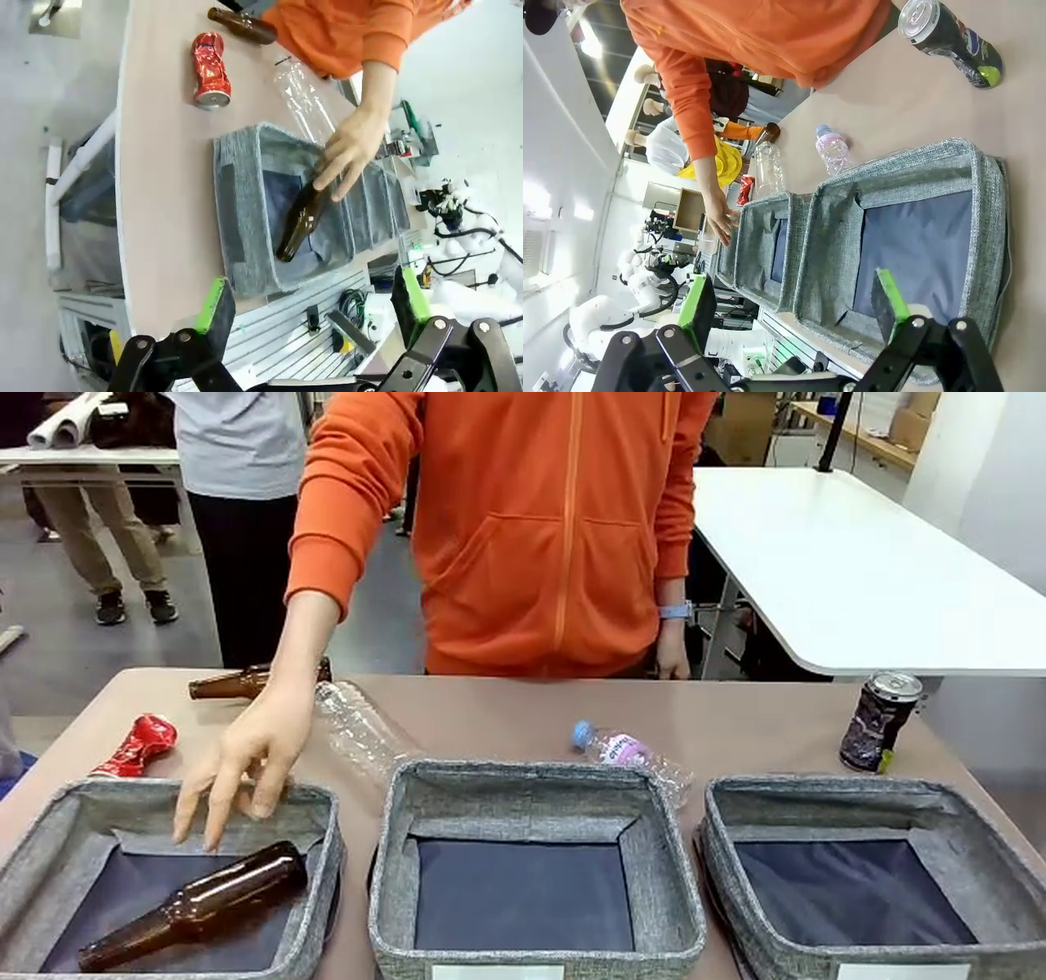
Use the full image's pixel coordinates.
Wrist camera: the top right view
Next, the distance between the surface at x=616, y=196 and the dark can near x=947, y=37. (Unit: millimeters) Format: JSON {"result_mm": 6048}
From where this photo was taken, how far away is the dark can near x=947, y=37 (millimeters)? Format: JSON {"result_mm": 224}
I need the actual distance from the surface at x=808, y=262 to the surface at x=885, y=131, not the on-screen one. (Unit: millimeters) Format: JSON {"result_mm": 244}
